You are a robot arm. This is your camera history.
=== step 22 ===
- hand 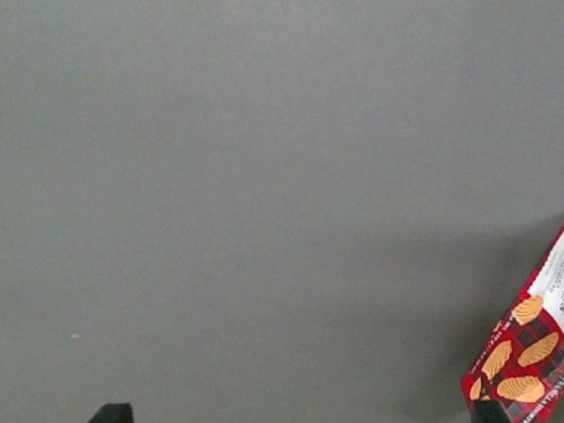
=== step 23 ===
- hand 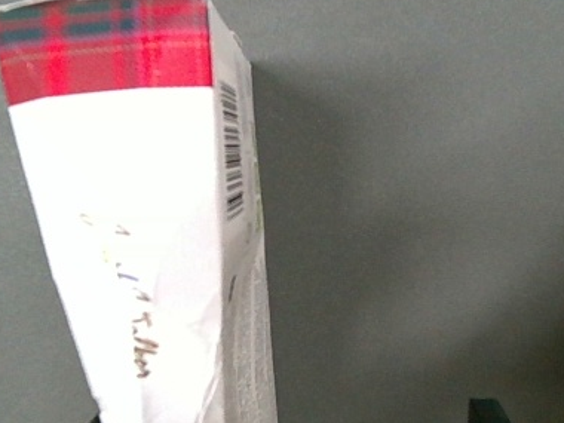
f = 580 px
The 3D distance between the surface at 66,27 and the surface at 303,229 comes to 12.2 centimeters.
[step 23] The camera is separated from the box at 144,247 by 10.5 centimeters.
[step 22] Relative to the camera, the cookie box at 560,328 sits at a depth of 45.8 centimeters.
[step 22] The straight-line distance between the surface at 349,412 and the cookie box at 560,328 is 24.4 centimeters.
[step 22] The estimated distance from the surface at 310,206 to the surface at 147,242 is 17.0 centimeters.
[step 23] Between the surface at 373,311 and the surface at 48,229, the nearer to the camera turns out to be the surface at 48,229.
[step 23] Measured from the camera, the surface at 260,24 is 20.2 centimeters away.
